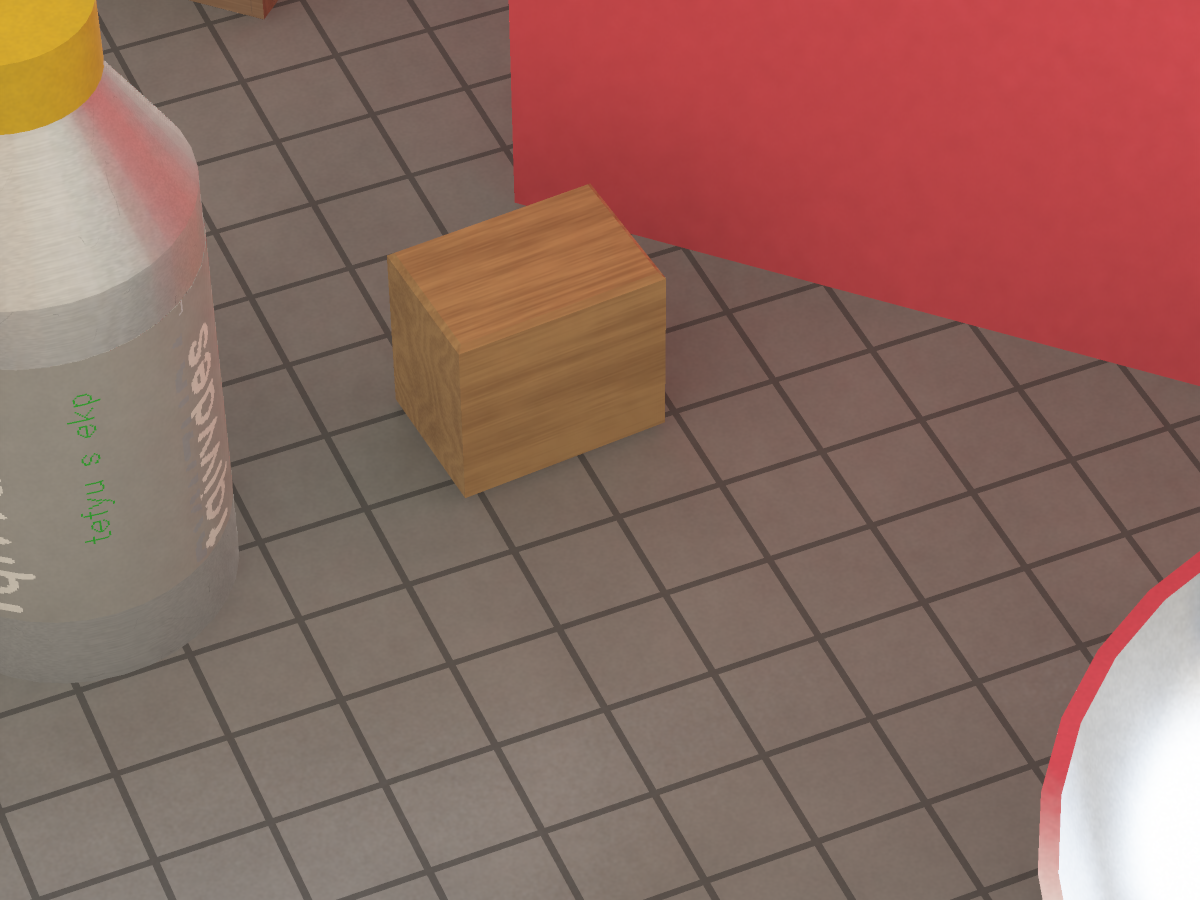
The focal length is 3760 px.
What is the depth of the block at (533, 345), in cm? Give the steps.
Real span ≈ 4.4 cm
Edge pixels: (488, 220), (573, 456)
Apparent span = sqrt((573 - 488)^2 + (456 - 220)^2) = 251 px
Distance = focal length * real span / apparent span = 3760 * 4.4 / 251 = 65.9 cm
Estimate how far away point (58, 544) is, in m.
0.596
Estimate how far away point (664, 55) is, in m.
0.663
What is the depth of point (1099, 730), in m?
0.566
